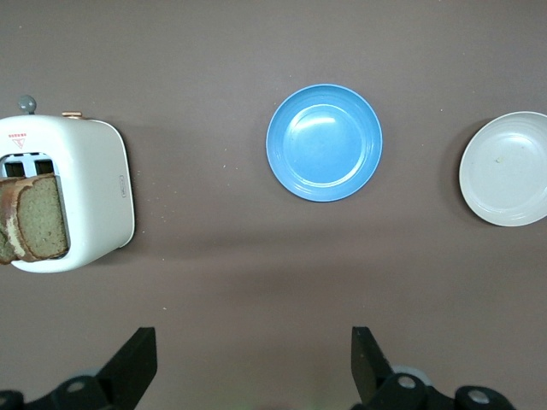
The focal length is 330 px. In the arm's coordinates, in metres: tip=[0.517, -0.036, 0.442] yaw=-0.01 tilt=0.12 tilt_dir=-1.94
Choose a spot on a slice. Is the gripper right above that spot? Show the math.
Slice: at (31, 204)
Where the gripper would land: (280, 194)
Error right in the picture ≈ -0.305 m
Error up in the picture ≈ 0.024 m (measured parallel to the ground, though from here the point appears below the landing spot)
Picture right, in the arm's axes = (cos(yaw), sin(yaw)) = (cos(-0.01), sin(-0.01)) = (1.000, -0.010)
Picture up, in the arm's axes = (-sin(yaw), cos(yaw)) = (0.010, 1.000)
Move = error right × picture right + error up × picture up = -0.305 × (1.000, -0.010) + 0.024 × (0.010, 1.000) = (-0.305, 0.027) m
Target = tip + move = (0.517, -0.036) + (-0.305, 0.027) = (0.212, -0.009) m
Length of the move = √((-0.305)² + 0.027²) = 0.306 m
Lined up (within 0.02 m)? 0.306 ≥ 0.02, so no
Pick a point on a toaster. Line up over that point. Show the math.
Toaster: at (82, 149)
Where the gripper would land: (280, 194)
Error right in the picture ≈ -0.276 m
Error up in the picture ≈ 0.089 m
Picture right, in the arm's axes = (cos(yaw), sin(yaw)) = (cos(-0.01), sin(-0.01)) = (1.000, -0.010)
Picture up, in the arm's axes = (-sin(yaw), cos(yaw)) = (0.010, 1.000)
Move = error right × picture right + error up × picture up = -0.276 × (1.000, -0.010) + 0.089 × (0.010, 1.000) = (-0.275, 0.092) m
Target = tip + move = (0.517, -0.036) + (-0.275, 0.092) = (0.242, 0.056) m
Length of the move = √((-0.275)² + 0.092²) = 0.290 m
Lined up before moving (within 0.02 m)? 0.290 ≥ 0.02, so no
